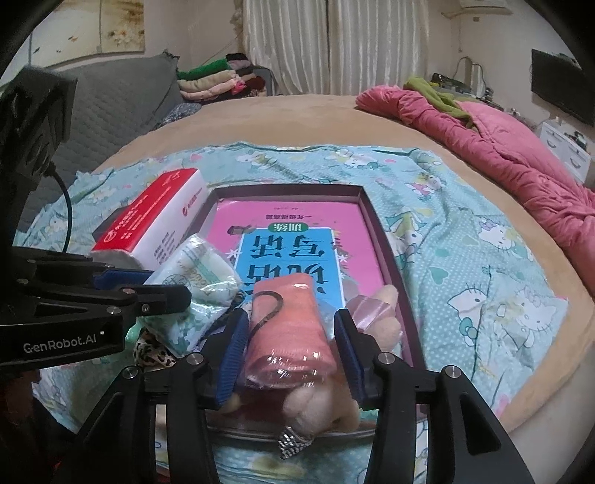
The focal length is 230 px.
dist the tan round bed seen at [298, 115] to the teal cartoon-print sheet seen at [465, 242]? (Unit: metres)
The distance of the tan round bed seen at [298, 115] from the teal cartoon-print sheet seen at [465, 242] is about 0.821 metres.

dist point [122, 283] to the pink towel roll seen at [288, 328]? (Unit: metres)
The distance of point [122, 283] from the pink towel roll seen at [288, 328] is about 0.114 metres.

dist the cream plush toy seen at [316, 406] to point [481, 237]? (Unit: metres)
The distance of the cream plush toy seen at [316, 406] from point [481, 237] is about 0.341 metres.

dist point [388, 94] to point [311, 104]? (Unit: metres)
The distance of point [388, 94] from point [311, 104] is about 0.448 metres.

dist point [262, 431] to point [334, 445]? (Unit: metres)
The distance of point [262, 431] from point [334, 445] is about 0.056 metres.

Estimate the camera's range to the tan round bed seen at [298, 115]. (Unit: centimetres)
Relative to the camera, the tan round bed seen at [298, 115] sits at a depth of 82.4 centimetres.

